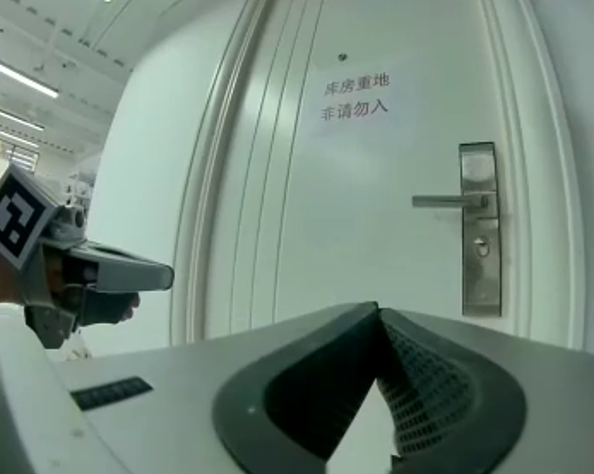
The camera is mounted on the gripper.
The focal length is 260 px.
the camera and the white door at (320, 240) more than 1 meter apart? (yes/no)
No
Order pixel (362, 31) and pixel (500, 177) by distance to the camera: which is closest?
pixel (500, 177)
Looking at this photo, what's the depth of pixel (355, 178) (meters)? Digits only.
0.576
